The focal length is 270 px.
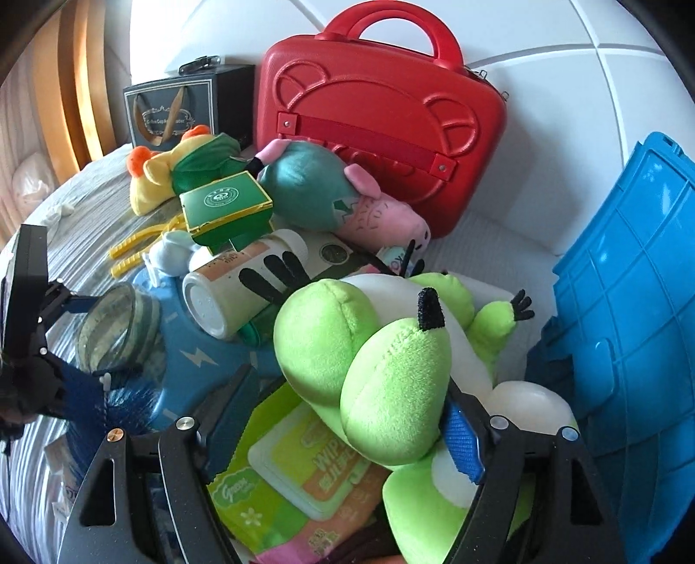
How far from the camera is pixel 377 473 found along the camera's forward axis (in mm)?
148

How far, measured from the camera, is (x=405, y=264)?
0.673ft

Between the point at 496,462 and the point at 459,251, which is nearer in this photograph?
the point at 496,462

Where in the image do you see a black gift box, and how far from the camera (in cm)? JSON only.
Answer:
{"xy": [173, 112], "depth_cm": 30.3}

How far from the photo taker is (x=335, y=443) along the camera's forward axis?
150 mm

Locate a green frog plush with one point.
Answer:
(368, 346)

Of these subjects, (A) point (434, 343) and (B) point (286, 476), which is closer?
(A) point (434, 343)

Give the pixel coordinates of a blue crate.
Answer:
(620, 304)

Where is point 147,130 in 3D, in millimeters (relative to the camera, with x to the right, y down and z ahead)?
(-388, -329, 350)

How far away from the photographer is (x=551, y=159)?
309mm

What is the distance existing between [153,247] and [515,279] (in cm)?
48.3

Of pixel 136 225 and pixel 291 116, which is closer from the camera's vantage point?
pixel 291 116

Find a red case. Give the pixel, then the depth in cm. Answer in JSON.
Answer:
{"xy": [381, 112], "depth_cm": 22.5}

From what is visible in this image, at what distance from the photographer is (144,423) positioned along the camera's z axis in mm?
159

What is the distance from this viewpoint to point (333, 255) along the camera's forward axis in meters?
0.268

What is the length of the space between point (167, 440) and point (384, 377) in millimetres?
75

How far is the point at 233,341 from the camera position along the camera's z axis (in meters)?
0.225

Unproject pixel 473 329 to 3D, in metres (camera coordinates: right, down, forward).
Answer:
(0.077, 0.020, 0.144)

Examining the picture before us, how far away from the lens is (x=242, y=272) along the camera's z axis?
15.9 centimetres

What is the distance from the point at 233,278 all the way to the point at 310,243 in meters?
0.124

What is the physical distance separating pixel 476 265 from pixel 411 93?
250 millimetres
